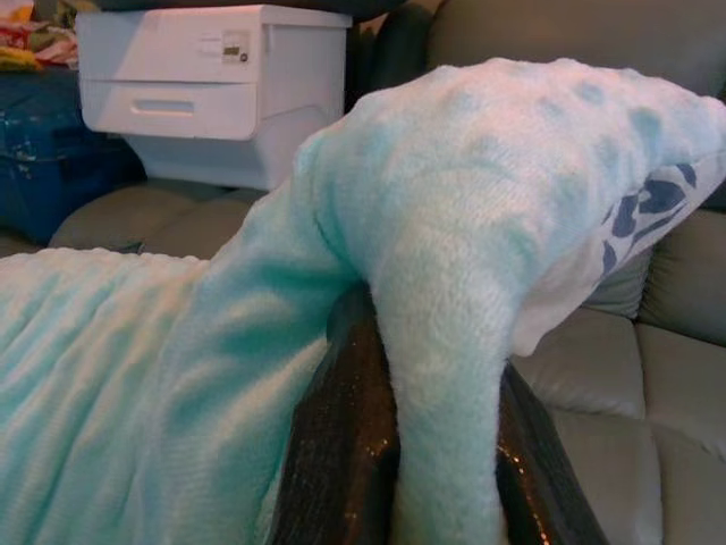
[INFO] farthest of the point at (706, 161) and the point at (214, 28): point at (214, 28)
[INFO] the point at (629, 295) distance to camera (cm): 92
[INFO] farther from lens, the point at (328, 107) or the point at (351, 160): point at (328, 107)
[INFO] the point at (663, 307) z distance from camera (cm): 90
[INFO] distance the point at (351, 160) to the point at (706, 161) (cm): 9
